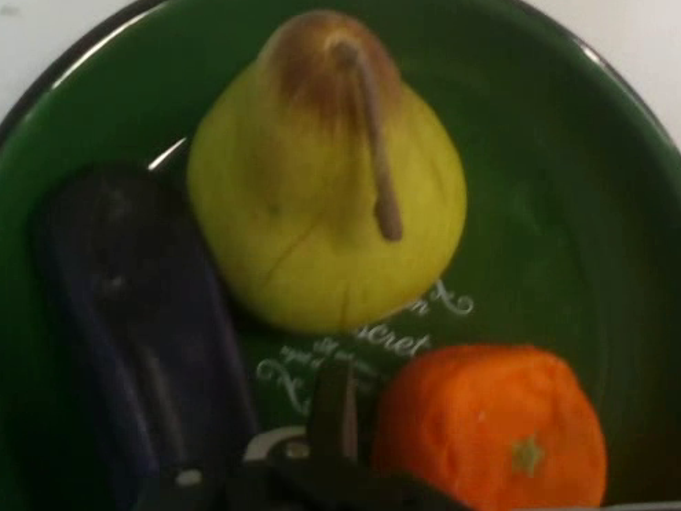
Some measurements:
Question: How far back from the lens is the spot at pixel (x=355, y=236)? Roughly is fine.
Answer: Maybe 20 cm.

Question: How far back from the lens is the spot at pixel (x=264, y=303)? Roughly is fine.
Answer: Maybe 22 cm.

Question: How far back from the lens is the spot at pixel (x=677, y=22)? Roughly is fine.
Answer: Maybe 30 cm.

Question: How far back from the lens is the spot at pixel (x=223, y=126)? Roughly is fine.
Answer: Maybe 21 cm.

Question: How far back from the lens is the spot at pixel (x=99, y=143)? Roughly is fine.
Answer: Maybe 25 cm.

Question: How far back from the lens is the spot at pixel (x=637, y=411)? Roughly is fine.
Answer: Maybe 26 cm.

